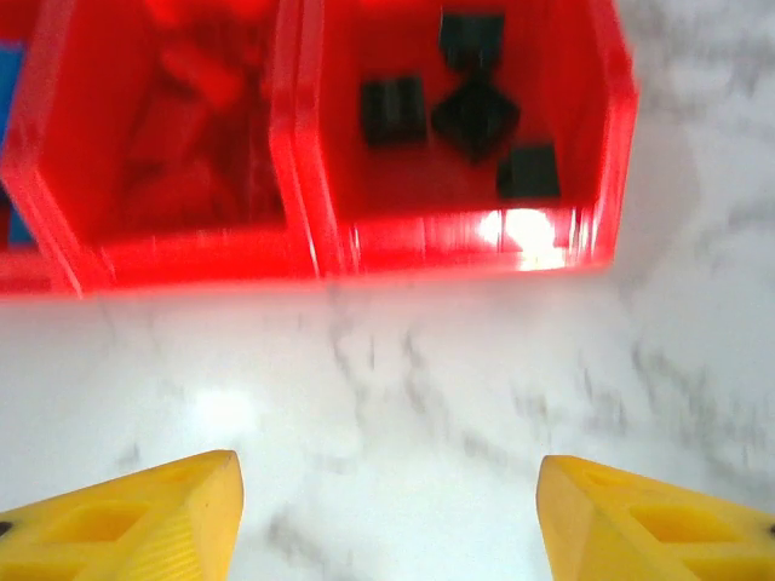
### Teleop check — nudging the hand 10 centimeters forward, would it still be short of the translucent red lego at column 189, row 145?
yes

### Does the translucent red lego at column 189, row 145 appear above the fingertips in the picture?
Yes.

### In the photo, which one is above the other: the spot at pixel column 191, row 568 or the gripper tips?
The gripper tips appear above the spot at pixel column 191, row 568 in the photo.

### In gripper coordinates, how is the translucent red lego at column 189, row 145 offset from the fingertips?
Shift 10.4 centimeters to the left, 4.0 centimeters up and 18.1 centimeters forward.

